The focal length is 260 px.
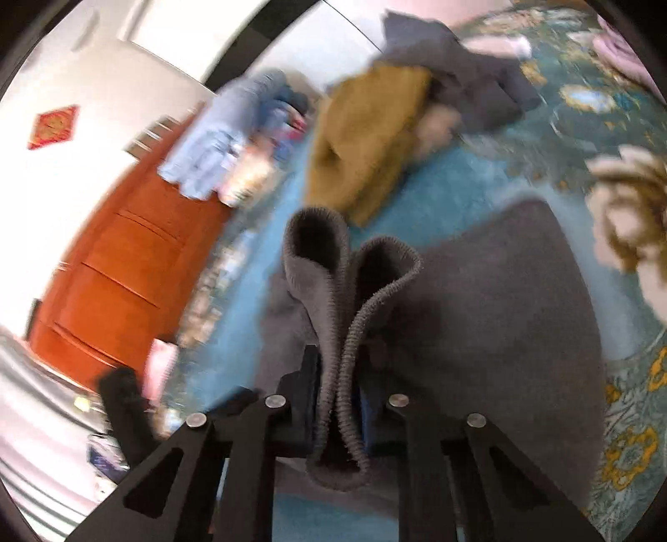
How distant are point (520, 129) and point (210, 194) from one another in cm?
122.0

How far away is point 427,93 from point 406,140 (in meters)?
0.081

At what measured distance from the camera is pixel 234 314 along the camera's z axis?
506 millimetres

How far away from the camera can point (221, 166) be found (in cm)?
85.6

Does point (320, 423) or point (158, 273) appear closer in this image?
point (320, 423)

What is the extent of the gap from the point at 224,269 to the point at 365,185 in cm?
60.8

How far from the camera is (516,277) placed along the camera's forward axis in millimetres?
134

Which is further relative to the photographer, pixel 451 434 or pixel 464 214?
pixel 464 214

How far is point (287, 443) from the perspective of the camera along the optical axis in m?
0.066

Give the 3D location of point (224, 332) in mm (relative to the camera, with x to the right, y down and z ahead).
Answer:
(-223, 97, 495)

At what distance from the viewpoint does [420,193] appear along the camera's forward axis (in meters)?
0.270

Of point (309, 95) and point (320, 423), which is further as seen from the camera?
point (309, 95)

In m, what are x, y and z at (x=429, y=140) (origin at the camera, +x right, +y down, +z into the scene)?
(0.115, -0.172, 0.252)

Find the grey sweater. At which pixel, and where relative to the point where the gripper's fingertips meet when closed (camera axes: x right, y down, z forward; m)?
[500,300], offset (0.106, -0.027, 0.008)

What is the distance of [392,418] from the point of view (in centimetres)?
7.2

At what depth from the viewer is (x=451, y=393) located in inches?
5.20

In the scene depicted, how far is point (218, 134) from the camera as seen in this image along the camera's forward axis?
722 mm

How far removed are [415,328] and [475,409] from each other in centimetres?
7.2
